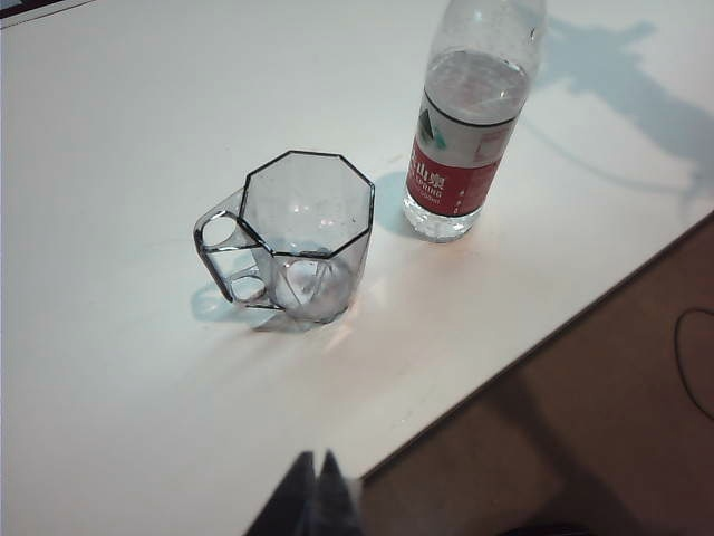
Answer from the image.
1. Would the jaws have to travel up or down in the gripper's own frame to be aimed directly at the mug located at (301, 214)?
Down.
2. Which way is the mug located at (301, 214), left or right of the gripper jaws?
Left.
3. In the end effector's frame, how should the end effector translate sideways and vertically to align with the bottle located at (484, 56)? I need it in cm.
Right: 7 centimetres / up: 5 centimetres.
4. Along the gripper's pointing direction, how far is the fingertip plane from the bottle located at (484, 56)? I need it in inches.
Roughly 9 inches.
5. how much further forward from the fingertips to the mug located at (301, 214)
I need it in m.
Roughly 0.26 metres.
